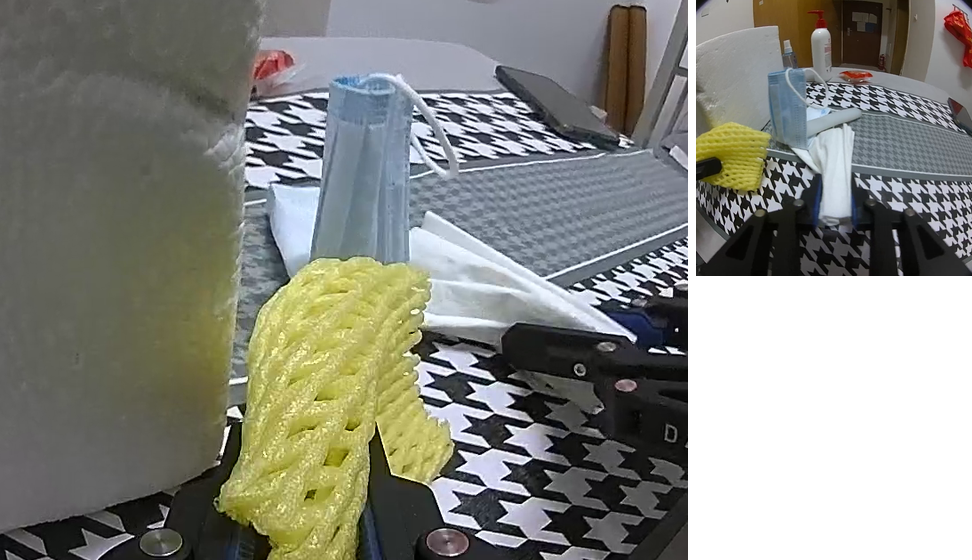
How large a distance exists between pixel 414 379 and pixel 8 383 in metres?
0.095

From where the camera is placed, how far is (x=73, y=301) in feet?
0.292

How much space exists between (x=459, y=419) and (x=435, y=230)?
4.00 inches

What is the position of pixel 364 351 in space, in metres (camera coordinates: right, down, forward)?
(0.005, 0.015, 0.117)

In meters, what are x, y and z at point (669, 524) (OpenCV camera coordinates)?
(0.128, 0.091, 0.168)

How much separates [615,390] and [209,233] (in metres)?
0.122

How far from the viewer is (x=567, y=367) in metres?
0.186

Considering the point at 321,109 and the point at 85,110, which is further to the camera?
the point at 321,109

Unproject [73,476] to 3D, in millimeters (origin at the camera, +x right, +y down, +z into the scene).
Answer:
(-67, 49, 119)

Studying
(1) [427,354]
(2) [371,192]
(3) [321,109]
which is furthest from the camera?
(3) [321,109]

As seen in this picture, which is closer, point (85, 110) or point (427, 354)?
point (85, 110)

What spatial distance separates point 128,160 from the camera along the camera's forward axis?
0.079 meters

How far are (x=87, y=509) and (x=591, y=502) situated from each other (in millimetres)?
168

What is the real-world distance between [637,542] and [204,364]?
0.536 feet

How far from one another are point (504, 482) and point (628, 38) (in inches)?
96.28

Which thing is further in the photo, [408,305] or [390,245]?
[390,245]

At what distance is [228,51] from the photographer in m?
0.079

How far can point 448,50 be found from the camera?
621 millimetres

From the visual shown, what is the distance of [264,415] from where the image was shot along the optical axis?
0.306 ft

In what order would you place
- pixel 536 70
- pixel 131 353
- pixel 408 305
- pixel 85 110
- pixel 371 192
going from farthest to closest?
pixel 536 70 > pixel 371 192 > pixel 408 305 > pixel 131 353 > pixel 85 110

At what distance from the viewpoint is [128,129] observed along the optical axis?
0.076m

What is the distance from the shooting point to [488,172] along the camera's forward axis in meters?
0.362

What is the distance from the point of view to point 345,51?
1.726ft
